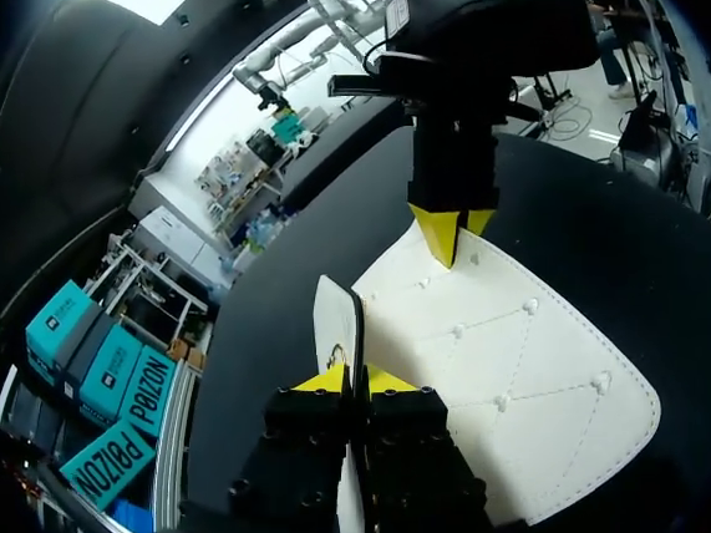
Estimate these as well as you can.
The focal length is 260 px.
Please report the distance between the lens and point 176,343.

888 millimeters

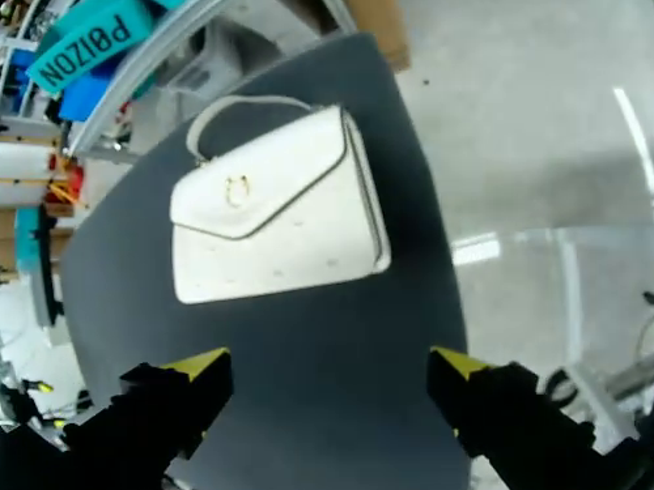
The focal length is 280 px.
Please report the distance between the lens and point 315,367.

259 millimeters

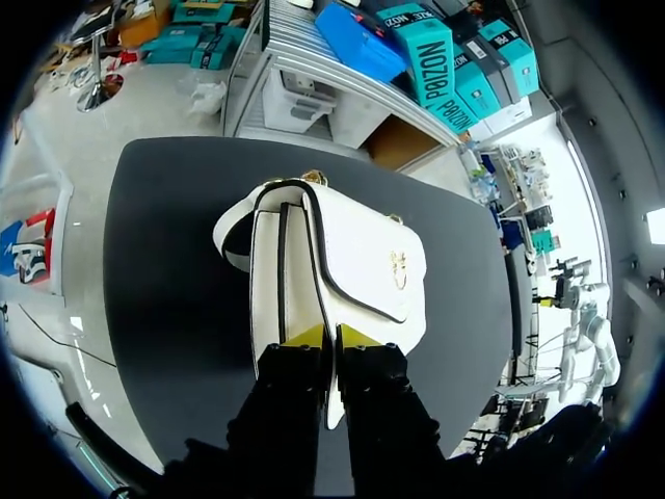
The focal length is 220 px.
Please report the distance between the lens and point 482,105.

654 millimeters

